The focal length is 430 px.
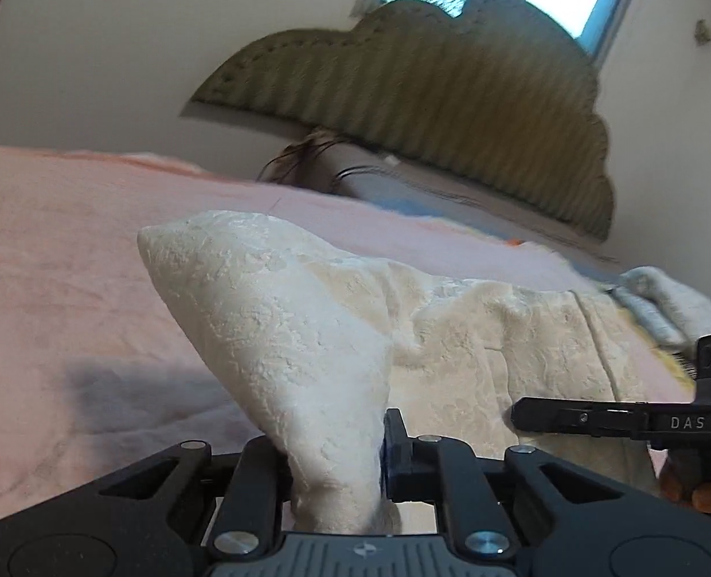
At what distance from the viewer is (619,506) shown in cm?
5.8

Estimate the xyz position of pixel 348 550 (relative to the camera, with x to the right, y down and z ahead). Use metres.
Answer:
(-0.001, 0.042, 0.060)

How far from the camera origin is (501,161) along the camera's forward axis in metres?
1.686

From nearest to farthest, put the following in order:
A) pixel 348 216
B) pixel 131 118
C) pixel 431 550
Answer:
pixel 431 550 → pixel 348 216 → pixel 131 118

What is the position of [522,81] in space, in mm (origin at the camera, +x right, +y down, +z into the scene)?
(659, -850, 1494)

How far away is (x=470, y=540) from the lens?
60 mm

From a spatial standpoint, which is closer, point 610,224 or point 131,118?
point 131,118

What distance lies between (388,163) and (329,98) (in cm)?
30.8

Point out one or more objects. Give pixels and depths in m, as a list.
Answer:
- bed (25, 290): 0.245 m

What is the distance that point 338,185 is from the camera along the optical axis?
109.4 cm

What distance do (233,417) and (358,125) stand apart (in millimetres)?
1339

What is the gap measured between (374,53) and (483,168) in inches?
26.62

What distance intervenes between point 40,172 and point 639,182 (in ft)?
8.675

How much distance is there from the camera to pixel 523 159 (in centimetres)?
171.0

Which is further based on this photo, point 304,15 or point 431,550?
point 304,15

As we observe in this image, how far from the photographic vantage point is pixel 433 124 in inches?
58.99

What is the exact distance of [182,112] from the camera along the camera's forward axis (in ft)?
4.030

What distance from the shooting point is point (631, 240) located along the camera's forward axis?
2103 mm
